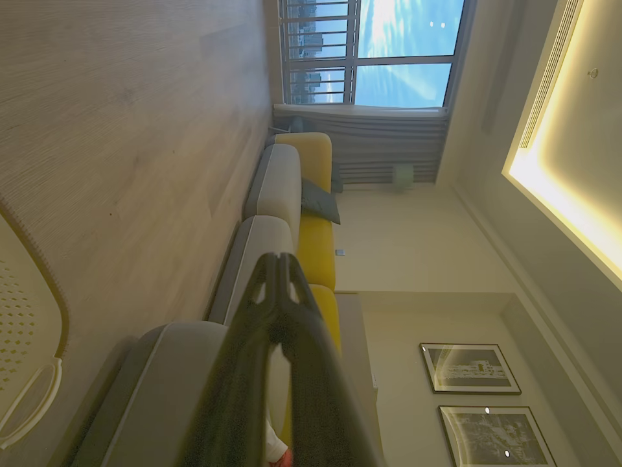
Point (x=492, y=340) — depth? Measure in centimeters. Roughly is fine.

280 cm

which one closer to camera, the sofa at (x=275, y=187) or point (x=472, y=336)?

The sofa at (x=275, y=187)

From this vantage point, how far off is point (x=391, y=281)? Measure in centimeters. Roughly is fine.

287 cm

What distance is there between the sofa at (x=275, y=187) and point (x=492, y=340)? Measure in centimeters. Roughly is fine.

225 cm

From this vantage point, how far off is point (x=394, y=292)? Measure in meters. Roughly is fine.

2.79 m

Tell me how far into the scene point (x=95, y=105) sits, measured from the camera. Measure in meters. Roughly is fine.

0.67 m

